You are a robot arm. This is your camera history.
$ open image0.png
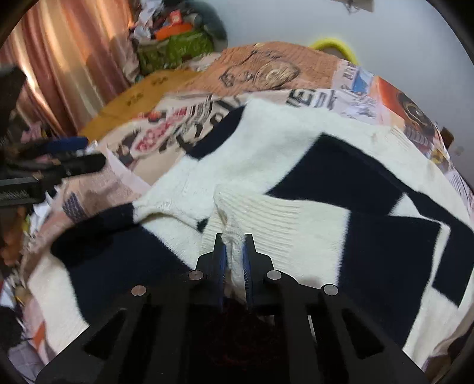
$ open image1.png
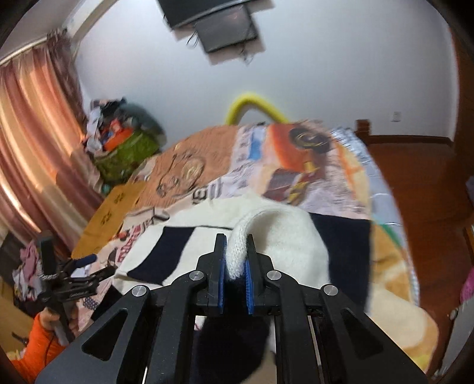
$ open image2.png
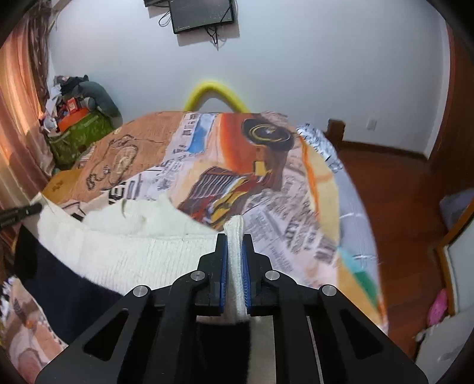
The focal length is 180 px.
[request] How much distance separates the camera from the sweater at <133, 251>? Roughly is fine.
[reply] It's about 15 centimetres away.
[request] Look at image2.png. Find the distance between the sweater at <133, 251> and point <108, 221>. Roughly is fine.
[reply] 16 centimetres
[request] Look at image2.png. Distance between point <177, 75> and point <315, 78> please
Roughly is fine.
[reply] The distance is about 96 centimetres.
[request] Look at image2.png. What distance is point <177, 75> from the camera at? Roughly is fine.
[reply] Maybe 108 centimetres.
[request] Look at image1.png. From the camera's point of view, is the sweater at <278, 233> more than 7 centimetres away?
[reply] yes
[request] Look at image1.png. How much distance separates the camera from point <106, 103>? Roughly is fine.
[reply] Depth: 123 centimetres.
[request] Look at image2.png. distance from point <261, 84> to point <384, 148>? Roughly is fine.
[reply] It's about 121 centimetres.
